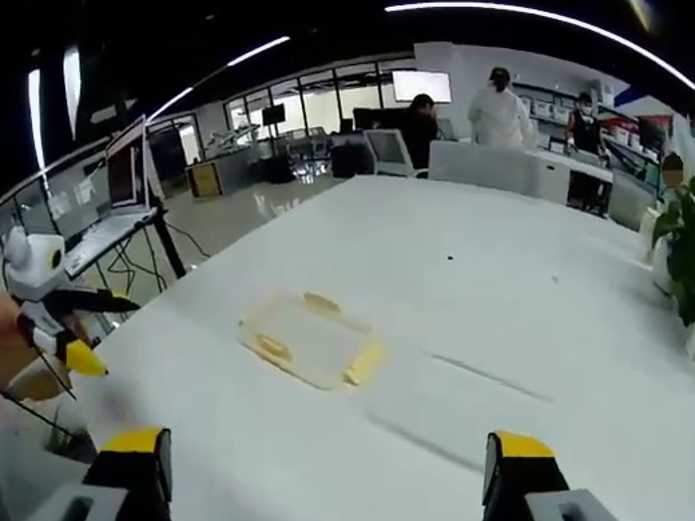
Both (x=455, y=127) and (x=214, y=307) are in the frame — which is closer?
(x=214, y=307)

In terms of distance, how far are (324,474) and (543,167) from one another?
2.68 m

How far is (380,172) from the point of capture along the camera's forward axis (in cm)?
228.0

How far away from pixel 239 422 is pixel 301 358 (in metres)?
0.11

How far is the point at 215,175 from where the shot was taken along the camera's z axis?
13.337ft

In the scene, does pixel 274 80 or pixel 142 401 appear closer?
pixel 142 401

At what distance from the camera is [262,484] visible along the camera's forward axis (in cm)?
18.5

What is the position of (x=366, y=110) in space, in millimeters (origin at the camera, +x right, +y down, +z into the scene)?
(376, -2632, 4408)

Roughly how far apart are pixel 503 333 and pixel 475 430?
15.2 centimetres

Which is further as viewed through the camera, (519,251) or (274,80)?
(274,80)

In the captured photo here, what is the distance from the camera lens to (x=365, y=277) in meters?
0.47

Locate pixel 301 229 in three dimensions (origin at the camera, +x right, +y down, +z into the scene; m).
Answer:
(-0.115, -0.080, 0.701)

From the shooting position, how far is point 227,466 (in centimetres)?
19.8

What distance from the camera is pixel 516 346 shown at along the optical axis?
0.30 metres

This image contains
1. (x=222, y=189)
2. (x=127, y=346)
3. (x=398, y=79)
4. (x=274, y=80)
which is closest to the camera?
(x=127, y=346)

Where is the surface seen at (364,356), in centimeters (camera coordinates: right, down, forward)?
(2.1, 11.2, 31.9)

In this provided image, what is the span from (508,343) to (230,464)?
13.79 inches

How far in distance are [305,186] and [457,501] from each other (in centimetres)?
406.1

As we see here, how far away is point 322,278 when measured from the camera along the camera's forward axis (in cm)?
48.2

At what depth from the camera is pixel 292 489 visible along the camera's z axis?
181mm

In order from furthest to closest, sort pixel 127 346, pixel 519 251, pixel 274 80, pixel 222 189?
pixel 274 80, pixel 222 189, pixel 519 251, pixel 127 346

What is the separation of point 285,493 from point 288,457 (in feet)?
0.12

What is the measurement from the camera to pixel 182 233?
3.00 metres
